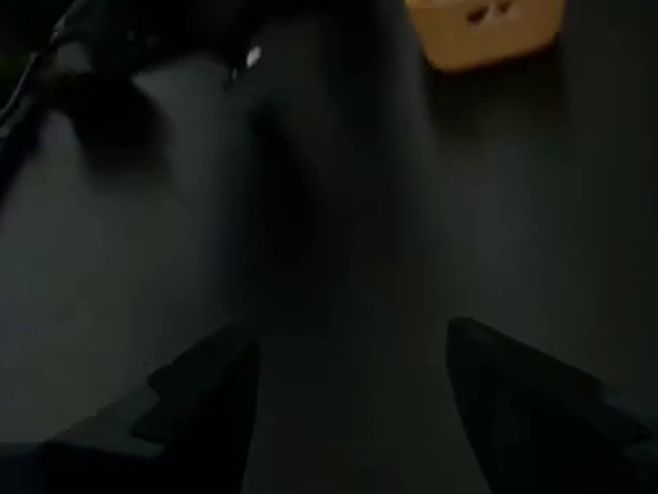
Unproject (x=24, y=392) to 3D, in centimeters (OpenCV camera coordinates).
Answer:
(-19.1, 9.1, 31.3)

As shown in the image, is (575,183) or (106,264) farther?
(106,264)

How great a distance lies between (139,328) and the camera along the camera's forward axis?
316mm

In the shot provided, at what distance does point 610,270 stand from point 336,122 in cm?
21.2

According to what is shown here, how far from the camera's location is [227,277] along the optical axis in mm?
319

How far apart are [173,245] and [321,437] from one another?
180 millimetres

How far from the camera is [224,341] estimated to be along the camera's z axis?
9.1 centimetres

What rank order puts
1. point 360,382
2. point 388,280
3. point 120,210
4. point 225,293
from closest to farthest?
point 360,382
point 388,280
point 225,293
point 120,210

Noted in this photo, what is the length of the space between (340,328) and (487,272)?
79 mm

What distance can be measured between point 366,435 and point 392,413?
0.60 inches

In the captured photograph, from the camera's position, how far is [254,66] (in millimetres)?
472

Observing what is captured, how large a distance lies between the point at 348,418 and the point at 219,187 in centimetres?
20.5

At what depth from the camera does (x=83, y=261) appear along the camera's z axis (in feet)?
1.229

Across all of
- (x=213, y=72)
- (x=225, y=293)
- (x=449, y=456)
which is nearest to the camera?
(x=449, y=456)

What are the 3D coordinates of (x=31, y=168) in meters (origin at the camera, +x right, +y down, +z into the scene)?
(-0.293, -0.077, 0.492)

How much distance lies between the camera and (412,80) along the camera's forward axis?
0.382 metres

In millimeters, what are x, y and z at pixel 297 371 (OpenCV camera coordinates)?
(-16, 63, 263)

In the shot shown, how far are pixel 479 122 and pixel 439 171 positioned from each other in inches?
1.86

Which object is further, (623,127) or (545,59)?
(545,59)

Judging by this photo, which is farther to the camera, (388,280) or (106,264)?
(106,264)

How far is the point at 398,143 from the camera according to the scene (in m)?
0.346

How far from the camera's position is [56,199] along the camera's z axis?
442 millimetres

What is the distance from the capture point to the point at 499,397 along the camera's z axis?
85 mm
